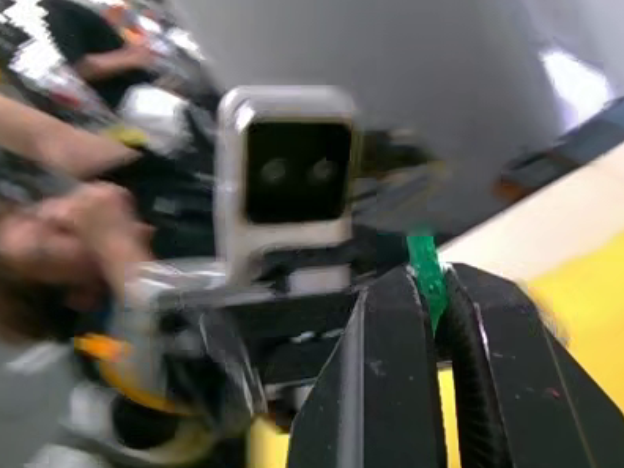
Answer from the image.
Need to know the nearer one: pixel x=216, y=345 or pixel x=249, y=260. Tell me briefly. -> That's pixel x=216, y=345.
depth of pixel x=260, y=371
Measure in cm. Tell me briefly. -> 19.8cm from the camera.
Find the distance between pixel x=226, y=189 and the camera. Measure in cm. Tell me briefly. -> I'd estimate 22.7cm.
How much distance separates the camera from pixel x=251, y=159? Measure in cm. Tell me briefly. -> Close to 22.0cm.
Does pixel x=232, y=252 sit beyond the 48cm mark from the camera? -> No
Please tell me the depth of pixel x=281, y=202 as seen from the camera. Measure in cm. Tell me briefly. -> The depth is 23.0cm.
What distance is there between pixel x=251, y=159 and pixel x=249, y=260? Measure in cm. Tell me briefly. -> The distance is about 3.9cm.
